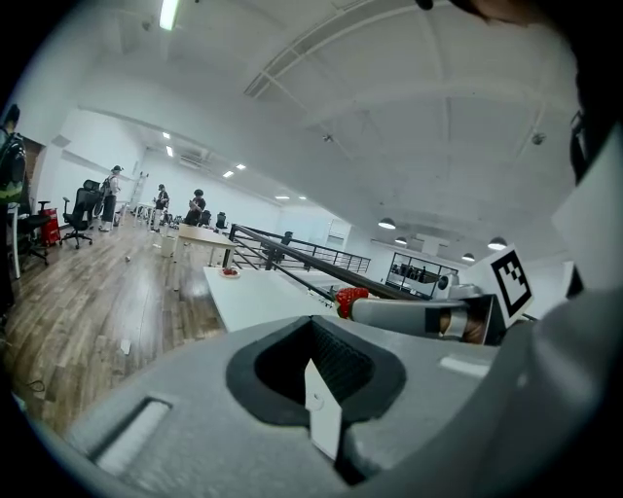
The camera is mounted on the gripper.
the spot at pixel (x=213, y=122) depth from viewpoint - 1.7 meters
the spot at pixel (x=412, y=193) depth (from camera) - 3.9 meters
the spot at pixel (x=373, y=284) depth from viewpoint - 0.9 meters
